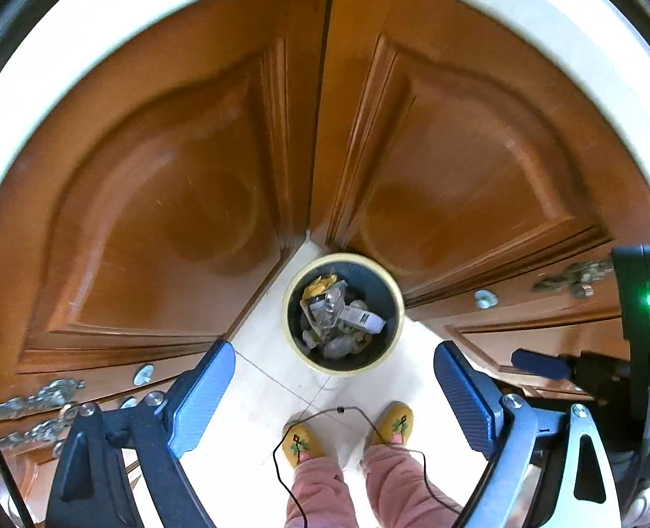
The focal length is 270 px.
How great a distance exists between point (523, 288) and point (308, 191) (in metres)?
0.389

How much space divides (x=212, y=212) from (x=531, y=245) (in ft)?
1.095

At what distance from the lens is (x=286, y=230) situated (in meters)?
0.537

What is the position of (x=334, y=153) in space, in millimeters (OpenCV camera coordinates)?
(13, -151, 347)

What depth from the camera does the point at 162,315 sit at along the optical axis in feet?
0.901

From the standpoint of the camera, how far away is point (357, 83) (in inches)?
8.47

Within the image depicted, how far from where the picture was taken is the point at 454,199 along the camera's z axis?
10.58 inches

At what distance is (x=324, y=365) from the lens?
50.1cm

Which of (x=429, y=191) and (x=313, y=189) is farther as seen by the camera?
(x=313, y=189)

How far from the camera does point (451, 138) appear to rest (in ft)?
0.674

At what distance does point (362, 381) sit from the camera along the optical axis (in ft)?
2.313

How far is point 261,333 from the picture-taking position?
0.713m

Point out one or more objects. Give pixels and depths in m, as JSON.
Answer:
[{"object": "pale tiled floor", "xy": [262, 394], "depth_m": 0.672}, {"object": "round bin", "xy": [289, 324], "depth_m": 0.528}]

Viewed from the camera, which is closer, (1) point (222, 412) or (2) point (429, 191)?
(2) point (429, 191)

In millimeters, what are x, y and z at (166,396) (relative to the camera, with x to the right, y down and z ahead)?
(-55, 45, 73)

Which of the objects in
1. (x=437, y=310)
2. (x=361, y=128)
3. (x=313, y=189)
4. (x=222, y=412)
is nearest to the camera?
(x=361, y=128)

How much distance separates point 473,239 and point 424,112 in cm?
17.0

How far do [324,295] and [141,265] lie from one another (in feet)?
1.591
